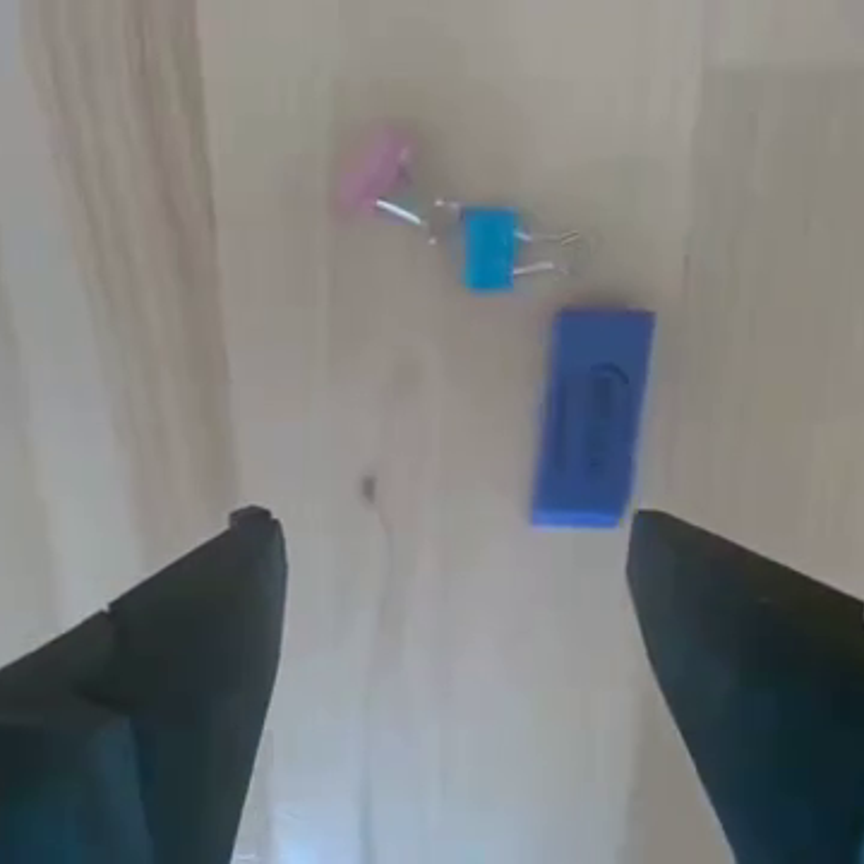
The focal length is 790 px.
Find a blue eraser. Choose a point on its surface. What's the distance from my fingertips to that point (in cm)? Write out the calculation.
Where the fingertips would meet: at (467, 567), depth: about 10.9 cm
Blue eraser: at (598, 351), depth: about 15.5 cm
Ahead = object depth - fingertip depth = 15.5 - 10.9 = 4.6 cm
Right of the fingertips: about 3.1 cm
Down from the fingertips: about -3.5 cm
Distance = sqrt(ahead^2 + right^2 + down^2) = sqrt(4.6^2 + 3.1^2 + (-3.5)^2) = 6.6 cm
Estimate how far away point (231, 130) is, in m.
0.147
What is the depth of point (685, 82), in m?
0.140
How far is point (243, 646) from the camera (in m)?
0.087
